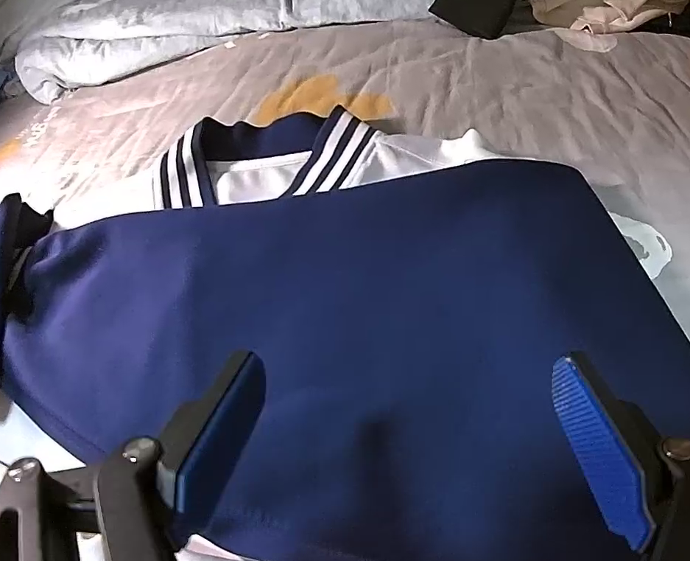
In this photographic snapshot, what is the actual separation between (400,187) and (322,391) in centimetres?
12.6

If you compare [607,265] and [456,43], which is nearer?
[607,265]

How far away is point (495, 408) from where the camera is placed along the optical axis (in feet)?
0.518

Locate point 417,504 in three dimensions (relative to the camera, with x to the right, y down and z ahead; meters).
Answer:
(0.022, 0.078, 0.141)

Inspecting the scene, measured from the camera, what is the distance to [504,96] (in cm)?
34.5

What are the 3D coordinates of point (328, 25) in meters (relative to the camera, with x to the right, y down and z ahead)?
(-0.032, -0.336, 0.533)

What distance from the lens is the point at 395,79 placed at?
404mm

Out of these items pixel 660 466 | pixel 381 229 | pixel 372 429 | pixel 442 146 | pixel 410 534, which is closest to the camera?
pixel 660 466

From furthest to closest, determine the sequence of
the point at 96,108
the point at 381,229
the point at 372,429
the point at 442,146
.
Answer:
the point at 96,108 → the point at 442,146 → the point at 381,229 → the point at 372,429

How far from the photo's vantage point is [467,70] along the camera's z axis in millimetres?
390

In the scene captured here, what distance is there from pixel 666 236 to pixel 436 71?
282 mm

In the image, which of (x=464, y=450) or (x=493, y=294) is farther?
(x=493, y=294)

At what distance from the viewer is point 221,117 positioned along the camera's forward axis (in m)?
0.427

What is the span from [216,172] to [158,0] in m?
0.496

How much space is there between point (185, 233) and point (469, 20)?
1.253ft

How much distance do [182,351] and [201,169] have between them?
17.9 cm

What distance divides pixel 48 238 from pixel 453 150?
321mm

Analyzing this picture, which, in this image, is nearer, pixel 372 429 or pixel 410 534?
pixel 410 534

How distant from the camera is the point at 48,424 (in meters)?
0.210

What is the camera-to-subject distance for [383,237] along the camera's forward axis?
0.234 m

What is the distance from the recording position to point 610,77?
33.2cm

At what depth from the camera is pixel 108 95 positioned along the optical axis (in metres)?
0.581

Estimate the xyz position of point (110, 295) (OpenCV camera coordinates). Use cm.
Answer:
(-15.4, 1.3, 26.6)
